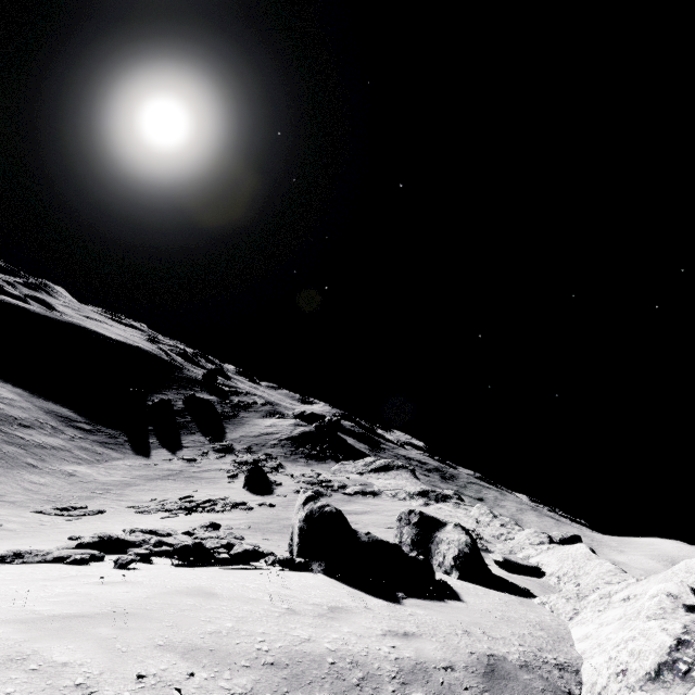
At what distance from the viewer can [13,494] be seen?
74.3 feet

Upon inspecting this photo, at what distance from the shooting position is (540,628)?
650 cm

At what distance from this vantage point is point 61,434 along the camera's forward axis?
36.5m

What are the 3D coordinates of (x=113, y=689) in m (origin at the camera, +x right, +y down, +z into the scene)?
(-1.65, 2.41, 2.46)

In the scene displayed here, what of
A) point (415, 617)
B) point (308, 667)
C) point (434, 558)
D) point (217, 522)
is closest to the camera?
point (308, 667)

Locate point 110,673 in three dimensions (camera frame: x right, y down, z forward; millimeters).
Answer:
(-1760, 2421, 2578)

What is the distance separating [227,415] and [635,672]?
58.8m

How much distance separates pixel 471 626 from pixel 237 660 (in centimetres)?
454

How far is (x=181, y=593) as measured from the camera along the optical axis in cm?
475

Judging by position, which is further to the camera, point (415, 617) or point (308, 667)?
point (415, 617)

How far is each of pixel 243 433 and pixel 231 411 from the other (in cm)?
1120

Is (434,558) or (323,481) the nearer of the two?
(434,558)

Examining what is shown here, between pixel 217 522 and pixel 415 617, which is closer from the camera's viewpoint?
pixel 415 617

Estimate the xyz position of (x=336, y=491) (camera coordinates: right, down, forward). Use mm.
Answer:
(-1026, 12946, 31266)

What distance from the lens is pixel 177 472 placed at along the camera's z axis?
3522 cm

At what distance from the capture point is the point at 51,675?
2.38 metres

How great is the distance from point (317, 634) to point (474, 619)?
12.6 feet

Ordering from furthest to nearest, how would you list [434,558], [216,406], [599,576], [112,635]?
[216,406], [434,558], [599,576], [112,635]

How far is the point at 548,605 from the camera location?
7.99 metres

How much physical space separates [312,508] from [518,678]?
17.3ft

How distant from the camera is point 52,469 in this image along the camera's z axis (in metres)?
28.8

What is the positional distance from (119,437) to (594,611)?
4794 centimetres

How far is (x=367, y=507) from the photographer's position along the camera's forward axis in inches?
1038
